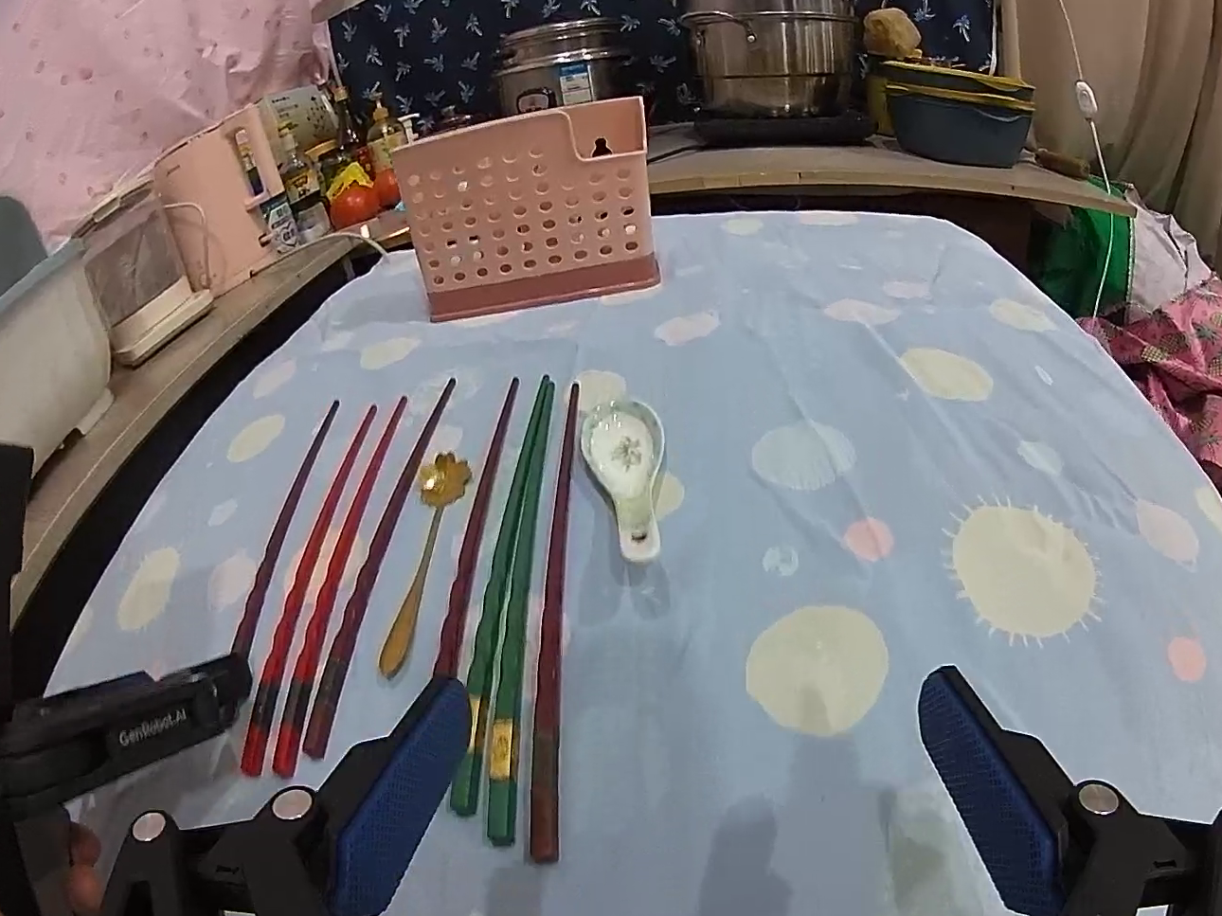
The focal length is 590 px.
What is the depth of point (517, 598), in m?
0.208
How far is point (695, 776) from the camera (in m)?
0.159
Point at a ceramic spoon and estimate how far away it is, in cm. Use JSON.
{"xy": [628, 470], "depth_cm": 25.5}
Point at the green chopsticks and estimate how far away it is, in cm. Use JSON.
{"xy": [519, 593], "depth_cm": 20.9}
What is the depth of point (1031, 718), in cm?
15.7
